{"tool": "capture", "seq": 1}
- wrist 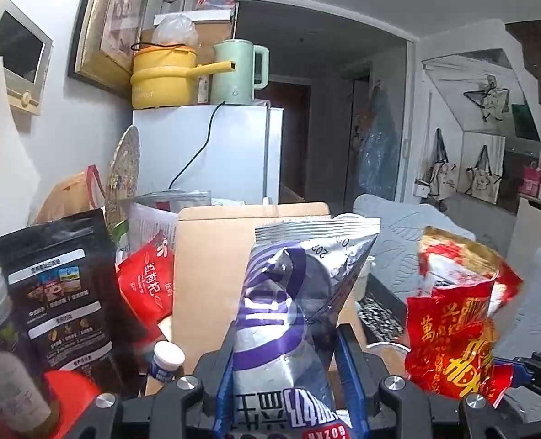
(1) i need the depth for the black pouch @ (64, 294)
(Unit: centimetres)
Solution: 20.9 centimetres
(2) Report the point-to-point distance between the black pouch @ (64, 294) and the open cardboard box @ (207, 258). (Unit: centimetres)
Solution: 18.8 centimetres
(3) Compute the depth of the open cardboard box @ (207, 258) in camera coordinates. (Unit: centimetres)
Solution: 35.6 centimetres
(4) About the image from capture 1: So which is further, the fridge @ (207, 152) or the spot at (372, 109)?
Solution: the spot at (372, 109)
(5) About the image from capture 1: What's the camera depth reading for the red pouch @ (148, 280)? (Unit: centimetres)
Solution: 40.5 centimetres
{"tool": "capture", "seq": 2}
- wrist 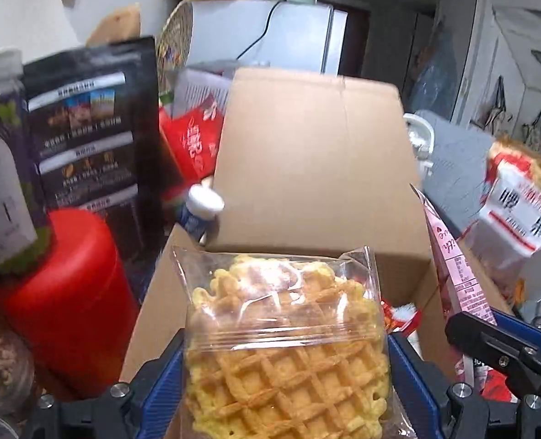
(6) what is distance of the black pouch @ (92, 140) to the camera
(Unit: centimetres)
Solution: 19.3 centimetres
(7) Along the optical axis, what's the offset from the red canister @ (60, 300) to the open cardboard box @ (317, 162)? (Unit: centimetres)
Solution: 17.0 centimetres
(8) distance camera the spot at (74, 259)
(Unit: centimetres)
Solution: 13.4 centimetres
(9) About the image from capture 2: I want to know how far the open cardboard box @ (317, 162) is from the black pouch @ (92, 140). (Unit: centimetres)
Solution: 21.8 centimetres
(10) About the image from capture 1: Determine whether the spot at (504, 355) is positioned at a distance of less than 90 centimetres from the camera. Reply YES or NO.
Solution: YES
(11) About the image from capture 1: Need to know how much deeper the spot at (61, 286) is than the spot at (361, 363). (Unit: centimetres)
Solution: 12.5 centimetres
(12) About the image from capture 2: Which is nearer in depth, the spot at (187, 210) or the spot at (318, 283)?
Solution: the spot at (318, 283)
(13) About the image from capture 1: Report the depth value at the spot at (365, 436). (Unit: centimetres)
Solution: 5.5 centimetres
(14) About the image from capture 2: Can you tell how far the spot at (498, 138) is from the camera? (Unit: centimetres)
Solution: 28.2 centimetres
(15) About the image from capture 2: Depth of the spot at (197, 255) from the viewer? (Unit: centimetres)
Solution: 11.2 centimetres
